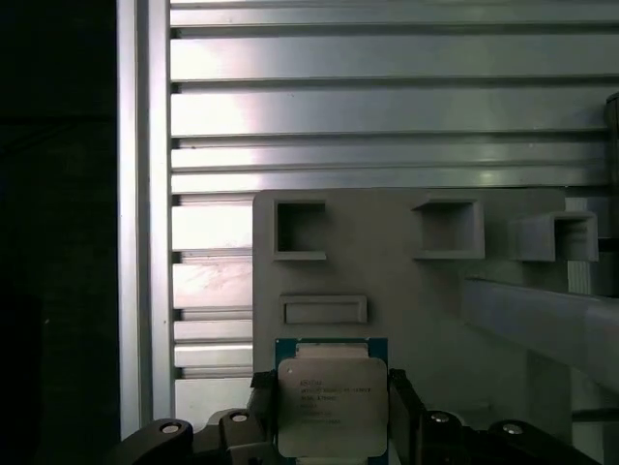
camera range to the cpu at (x=331, y=403)	148 millimeters
distance from the cpu at (x=331, y=403) to pixel (x=611, y=220)	254 millimeters
d(pixel (x=231, y=315), pixel (x=485, y=44))	265 millimeters
camera range to pixel (x=611, y=220)	272 millimeters
distance between pixel (x=244, y=17) and pixel (x=142, y=424)	293 millimeters
lens-to-pixel (x=244, y=17) distance	274 millimeters
measured depth of pixel (x=92, y=106)	1103 millimeters
sensor-to-pixel (x=231, y=315) distance	267 millimeters
